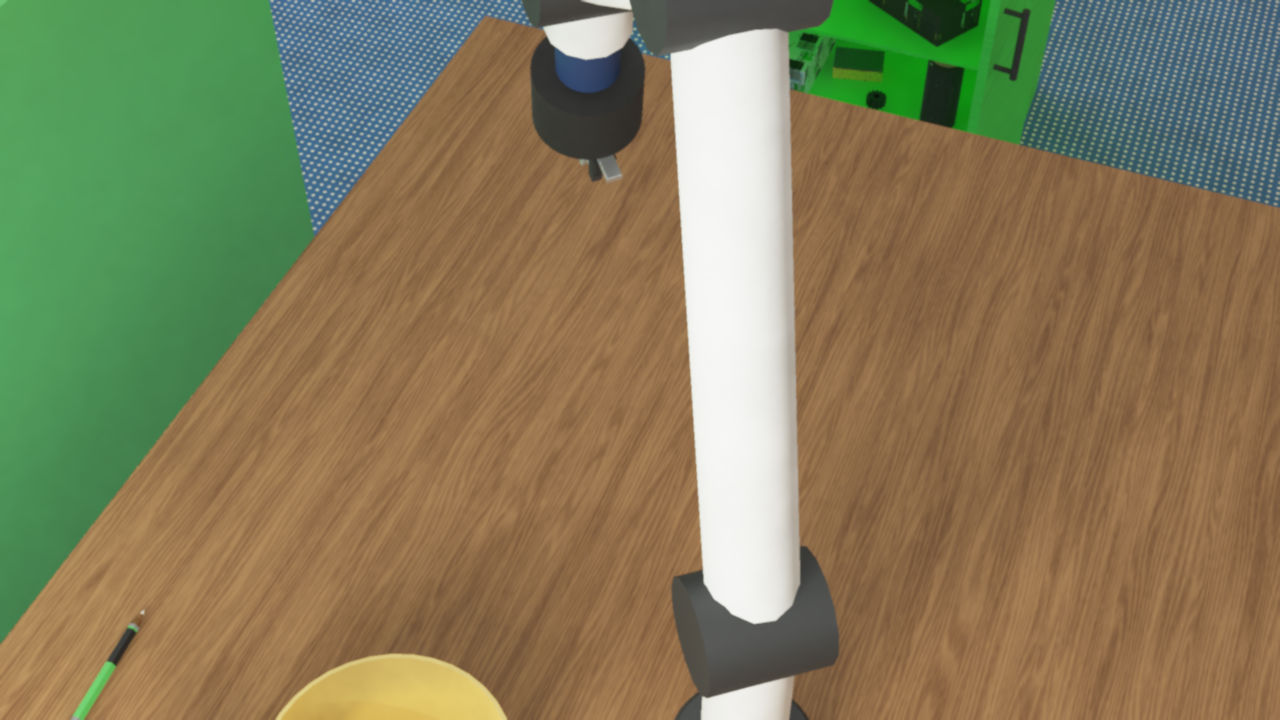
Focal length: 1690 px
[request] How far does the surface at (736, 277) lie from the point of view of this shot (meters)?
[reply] 0.91
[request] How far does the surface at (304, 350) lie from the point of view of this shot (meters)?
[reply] 1.51
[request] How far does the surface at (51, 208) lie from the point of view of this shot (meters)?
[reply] 1.69
